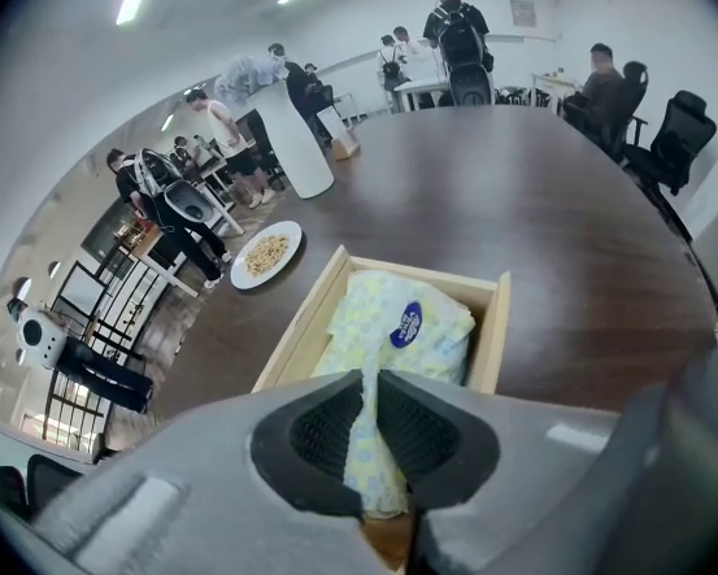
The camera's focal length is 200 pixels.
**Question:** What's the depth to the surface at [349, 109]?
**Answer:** It's roughly 369.3 cm from the lens.

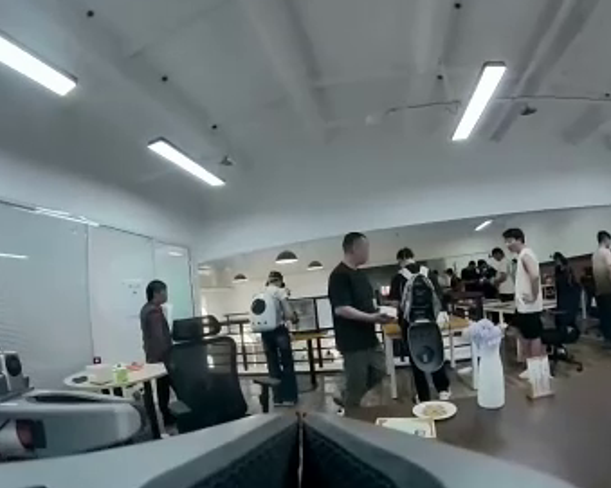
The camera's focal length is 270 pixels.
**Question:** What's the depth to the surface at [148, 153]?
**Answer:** It's roughly 375.6 cm from the lens.

